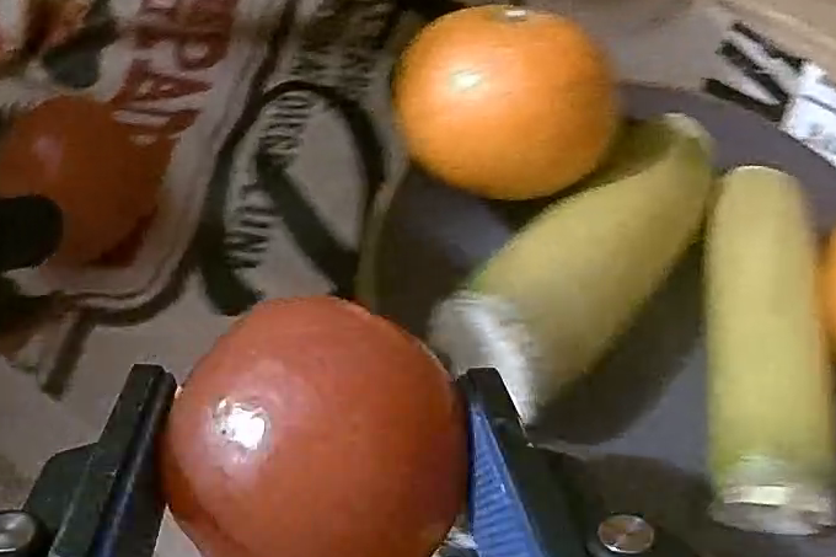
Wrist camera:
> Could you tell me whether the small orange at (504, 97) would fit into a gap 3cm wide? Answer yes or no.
no
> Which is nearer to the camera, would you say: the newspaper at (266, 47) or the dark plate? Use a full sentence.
Between the newspaper at (266, 47) and the dark plate, the one closer to the camera is the dark plate.
